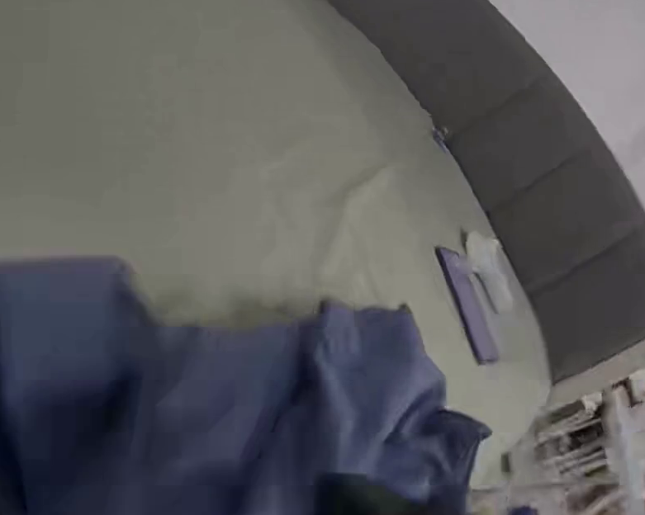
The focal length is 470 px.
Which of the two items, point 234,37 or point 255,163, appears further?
point 234,37

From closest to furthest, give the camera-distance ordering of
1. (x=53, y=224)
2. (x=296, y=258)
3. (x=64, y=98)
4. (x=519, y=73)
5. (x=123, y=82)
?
(x=53, y=224) → (x=64, y=98) → (x=123, y=82) → (x=296, y=258) → (x=519, y=73)

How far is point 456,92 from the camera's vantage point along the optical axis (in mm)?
910

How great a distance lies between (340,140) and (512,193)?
0.45 meters

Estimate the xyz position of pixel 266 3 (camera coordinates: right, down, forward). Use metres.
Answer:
(-0.062, -0.392, 0.666)

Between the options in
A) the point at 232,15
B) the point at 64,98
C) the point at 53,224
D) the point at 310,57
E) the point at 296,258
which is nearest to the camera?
the point at 53,224

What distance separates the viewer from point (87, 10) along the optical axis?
11.66 inches

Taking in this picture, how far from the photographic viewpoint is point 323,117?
1.739 ft

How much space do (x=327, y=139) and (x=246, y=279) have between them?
275mm

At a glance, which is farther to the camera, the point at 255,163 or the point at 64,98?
the point at 255,163

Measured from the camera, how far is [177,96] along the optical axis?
321 mm

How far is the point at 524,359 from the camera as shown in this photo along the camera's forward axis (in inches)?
27.12

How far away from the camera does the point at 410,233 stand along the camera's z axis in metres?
0.56

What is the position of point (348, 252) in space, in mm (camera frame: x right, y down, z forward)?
(22, -4, 404)

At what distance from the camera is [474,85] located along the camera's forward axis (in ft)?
2.93

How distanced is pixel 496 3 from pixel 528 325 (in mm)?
1425

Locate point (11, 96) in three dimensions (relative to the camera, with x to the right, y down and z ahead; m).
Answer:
(-0.154, -0.089, 0.196)

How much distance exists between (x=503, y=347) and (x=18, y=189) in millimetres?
637

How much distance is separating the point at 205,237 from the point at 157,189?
0.127ft

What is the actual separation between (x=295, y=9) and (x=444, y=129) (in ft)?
1.18

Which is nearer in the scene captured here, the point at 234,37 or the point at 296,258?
the point at 296,258

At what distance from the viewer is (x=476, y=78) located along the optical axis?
2.924 feet

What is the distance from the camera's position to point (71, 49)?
25.6cm
